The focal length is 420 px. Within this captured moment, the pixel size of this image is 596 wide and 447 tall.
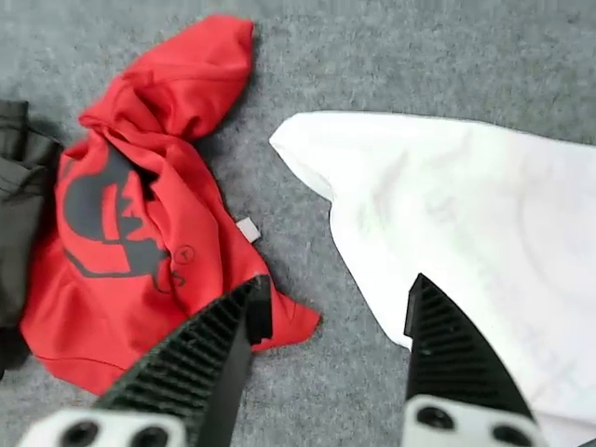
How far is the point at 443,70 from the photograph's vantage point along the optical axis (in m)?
0.262

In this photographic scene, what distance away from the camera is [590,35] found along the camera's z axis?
0.252 meters

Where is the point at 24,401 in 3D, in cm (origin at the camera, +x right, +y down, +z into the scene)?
(-18.2, 12.7, 29.4)

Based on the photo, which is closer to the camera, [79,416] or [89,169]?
[79,416]

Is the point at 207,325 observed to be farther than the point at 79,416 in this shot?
Yes

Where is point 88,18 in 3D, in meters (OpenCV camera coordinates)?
(-0.140, -0.142, 0.299)

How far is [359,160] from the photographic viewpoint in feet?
0.852

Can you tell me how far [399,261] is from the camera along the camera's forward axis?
0.258 metres

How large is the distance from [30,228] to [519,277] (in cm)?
29.8

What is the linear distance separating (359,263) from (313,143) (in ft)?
0.262

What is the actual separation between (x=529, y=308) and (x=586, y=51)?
0.517ft

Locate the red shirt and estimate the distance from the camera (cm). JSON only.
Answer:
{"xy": [140, 214], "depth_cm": 23.4}

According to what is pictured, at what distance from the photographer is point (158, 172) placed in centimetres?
24.1

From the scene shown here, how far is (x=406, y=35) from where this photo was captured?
0.872 feet

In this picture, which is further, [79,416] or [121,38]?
[121,38]

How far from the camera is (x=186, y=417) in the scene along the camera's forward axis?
0.077m

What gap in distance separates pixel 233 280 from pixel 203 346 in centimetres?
15.6

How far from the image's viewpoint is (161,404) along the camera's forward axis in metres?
0.080
